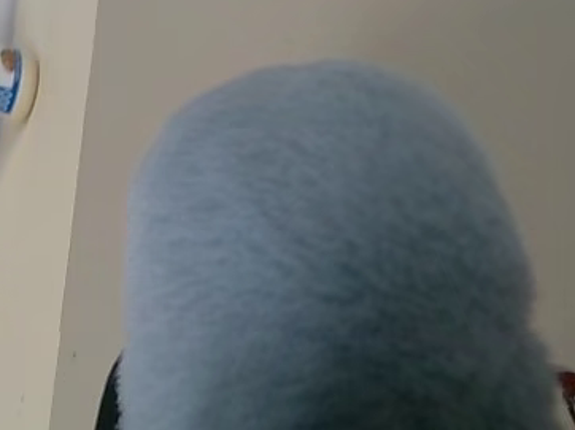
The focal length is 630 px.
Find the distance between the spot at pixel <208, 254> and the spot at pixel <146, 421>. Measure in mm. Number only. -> 24
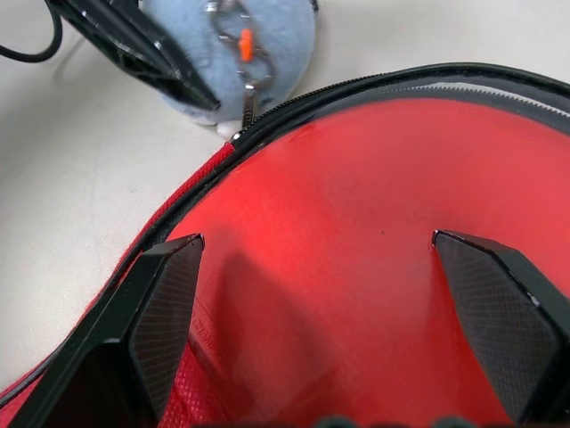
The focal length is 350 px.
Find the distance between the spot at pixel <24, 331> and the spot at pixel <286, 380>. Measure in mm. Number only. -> 119
